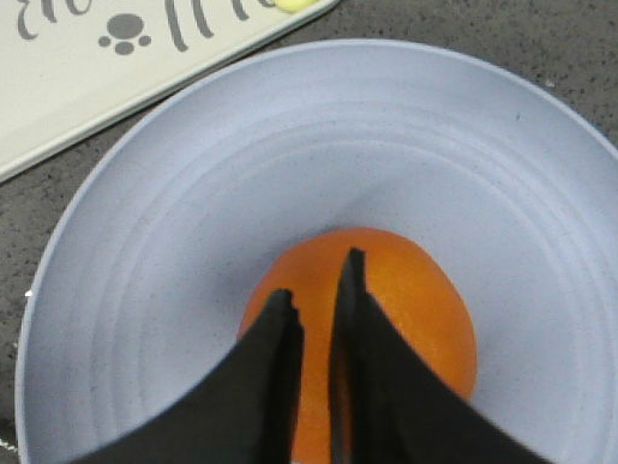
Tell me the distance between the camera and the spot at column 413, row 372. In cm, please. 8.8
Depth of the spot at column 372, row 86 from the viewer (cm)? 22.5
What's the distance from my viewpoint to the spot at column 201, row 106 (cm)? 21.4
